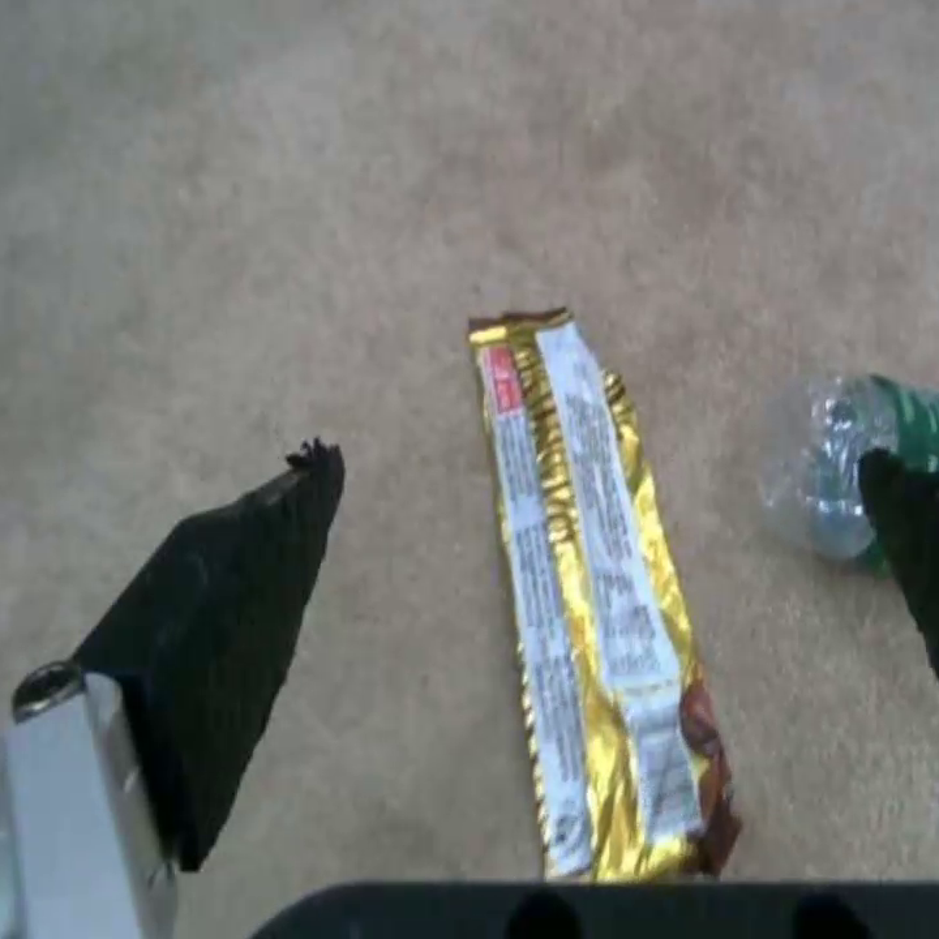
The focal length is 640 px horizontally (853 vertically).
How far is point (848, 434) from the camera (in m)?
0.245
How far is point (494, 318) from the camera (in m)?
0.313
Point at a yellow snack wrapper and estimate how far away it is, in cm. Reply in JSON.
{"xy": [596, 601], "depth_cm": 24.1}
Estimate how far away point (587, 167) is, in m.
0.384
